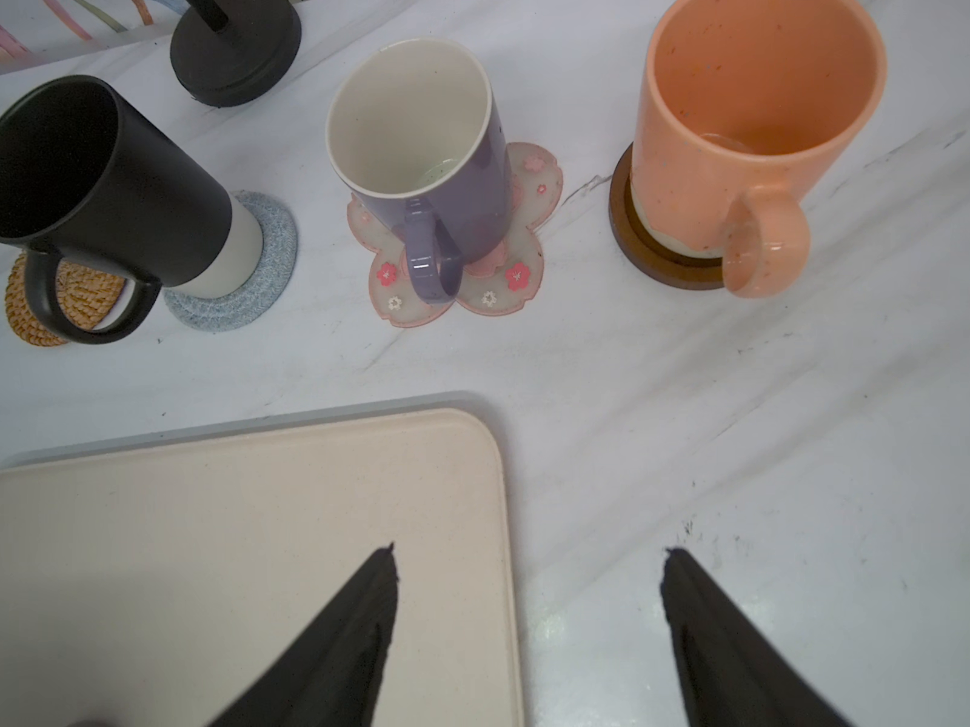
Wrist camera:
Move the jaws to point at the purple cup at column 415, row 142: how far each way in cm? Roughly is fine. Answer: left by 7, up by 8
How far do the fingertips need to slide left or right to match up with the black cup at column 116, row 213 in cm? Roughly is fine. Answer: left by 20
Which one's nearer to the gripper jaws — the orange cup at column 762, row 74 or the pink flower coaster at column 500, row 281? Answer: pink flower coaster
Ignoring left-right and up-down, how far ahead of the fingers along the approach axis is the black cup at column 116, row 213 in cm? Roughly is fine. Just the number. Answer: 15
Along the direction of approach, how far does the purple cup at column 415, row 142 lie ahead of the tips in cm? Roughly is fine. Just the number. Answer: 22
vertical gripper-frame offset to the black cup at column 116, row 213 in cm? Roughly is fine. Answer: up by 5
